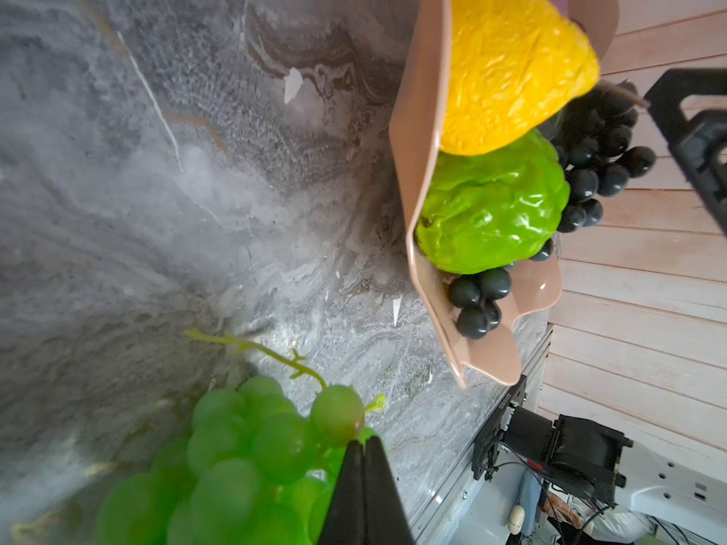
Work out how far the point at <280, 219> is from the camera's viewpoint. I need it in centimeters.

12.6 centimeters.

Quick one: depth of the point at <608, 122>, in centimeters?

20.1 centimeters.

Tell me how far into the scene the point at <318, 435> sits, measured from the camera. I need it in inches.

3.5 inches.

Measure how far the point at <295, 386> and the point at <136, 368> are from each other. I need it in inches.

2.7 inches.

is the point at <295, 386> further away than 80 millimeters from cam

Yes.

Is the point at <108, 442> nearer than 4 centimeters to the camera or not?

No.

